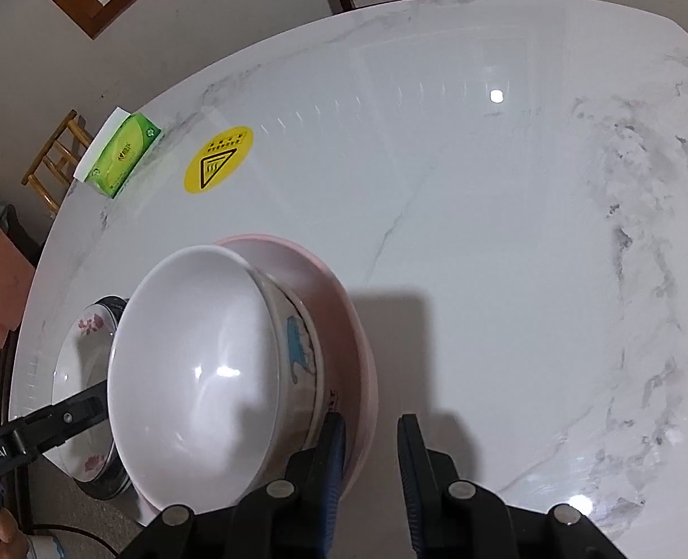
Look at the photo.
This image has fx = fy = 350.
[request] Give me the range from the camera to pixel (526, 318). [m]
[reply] About 0.177 m.
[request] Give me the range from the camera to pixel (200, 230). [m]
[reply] About 0.314 m.
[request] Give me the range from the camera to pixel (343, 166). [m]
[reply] About 0.277 m.
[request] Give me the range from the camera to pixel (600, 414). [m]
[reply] About 0.139 m.
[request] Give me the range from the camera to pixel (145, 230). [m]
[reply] About 0.364 m.
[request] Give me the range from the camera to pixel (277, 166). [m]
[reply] About 0.310 m.
